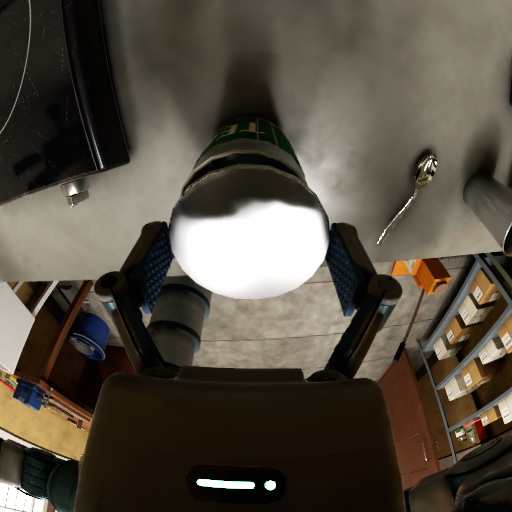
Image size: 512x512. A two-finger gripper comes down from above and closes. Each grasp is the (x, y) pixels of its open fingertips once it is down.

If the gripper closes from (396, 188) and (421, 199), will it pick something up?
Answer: Yes

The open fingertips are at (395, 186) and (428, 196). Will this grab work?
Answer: Yes

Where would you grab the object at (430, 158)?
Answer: [[399, 191], [417, 197]]

